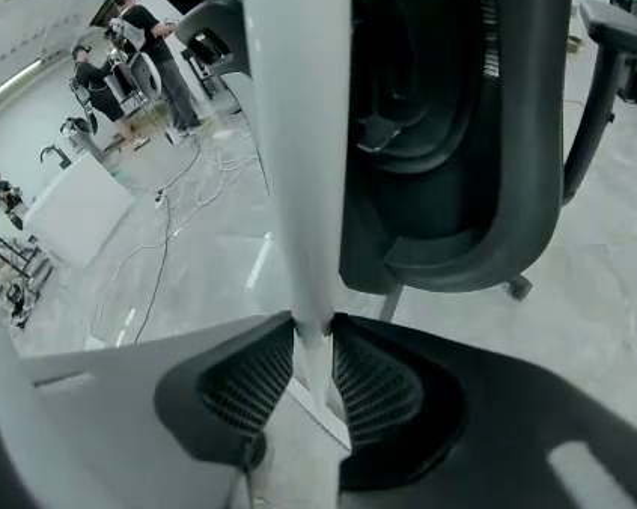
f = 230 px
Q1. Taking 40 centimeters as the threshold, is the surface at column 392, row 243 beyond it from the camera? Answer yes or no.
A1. No

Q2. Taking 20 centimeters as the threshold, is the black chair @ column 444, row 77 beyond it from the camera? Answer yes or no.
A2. No

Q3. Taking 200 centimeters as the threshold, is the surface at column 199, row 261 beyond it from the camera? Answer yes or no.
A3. No

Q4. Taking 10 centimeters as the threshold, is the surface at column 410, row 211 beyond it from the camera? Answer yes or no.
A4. Yes

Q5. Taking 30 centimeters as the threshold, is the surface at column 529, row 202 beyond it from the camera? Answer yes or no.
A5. No

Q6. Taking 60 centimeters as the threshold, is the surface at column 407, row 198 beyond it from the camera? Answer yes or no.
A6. No

